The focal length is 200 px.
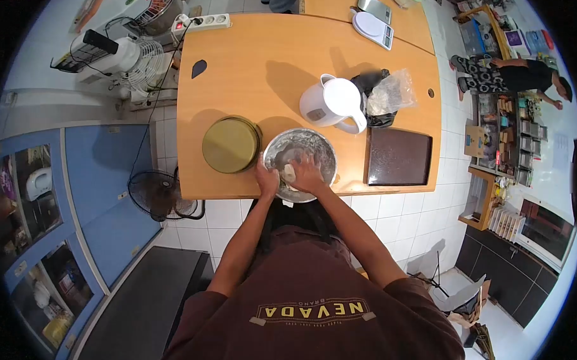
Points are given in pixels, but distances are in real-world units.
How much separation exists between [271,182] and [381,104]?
0.47m

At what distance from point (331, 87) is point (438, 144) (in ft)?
2.31

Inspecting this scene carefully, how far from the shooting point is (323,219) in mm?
579

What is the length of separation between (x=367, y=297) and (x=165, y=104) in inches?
62.45

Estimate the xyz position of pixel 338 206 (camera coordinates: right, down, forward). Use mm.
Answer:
(131, 69, 497)

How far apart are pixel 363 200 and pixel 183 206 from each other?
4.490 ft

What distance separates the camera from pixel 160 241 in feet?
3.99

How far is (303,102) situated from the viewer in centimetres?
62.2

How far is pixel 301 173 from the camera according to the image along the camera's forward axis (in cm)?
59.4

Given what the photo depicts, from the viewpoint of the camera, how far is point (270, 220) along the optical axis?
55.0 centimetres

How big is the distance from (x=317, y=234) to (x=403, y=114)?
0.65 metres

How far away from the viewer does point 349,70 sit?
642 mm

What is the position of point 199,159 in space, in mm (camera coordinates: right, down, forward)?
(-317, -74, 641)

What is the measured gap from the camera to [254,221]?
0.49 m

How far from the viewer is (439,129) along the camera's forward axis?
28.90 inches

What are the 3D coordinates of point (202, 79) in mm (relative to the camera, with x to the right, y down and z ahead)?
(-305, -362, 581)

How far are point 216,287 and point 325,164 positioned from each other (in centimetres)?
50.7

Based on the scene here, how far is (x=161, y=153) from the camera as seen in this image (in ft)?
4.17
